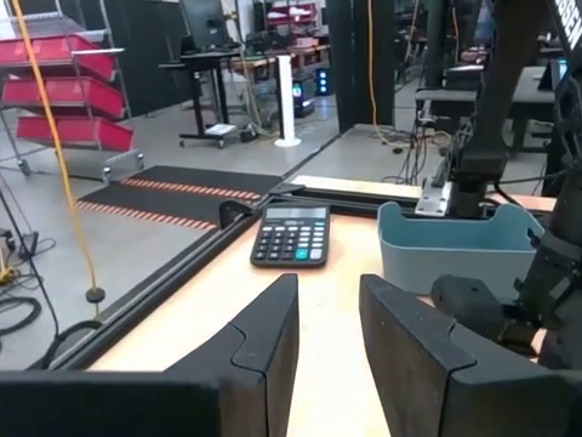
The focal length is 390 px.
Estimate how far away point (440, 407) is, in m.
0.065
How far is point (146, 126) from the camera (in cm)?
554.1
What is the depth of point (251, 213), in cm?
73.0
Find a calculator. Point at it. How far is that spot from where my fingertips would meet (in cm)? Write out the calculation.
Where the fingertips would meet: at (336, 291), depth ≈ 11.0 cm
Calculator: at (292, 237), depth ≈ 63.7 cm
Ahead = object depth - fingertip depth = 63.7 - 11.0 = 52.7 cm
Right of the fingertips ≈ -2.2 cm
Down from the fingertips ≈ 0.5 cm
Total distance = sqrt(ahead^2 + right^2 + down^2) = sqrt(52.7^2 + (-2.2)^2 + 0.5^2) = 52.7 cm
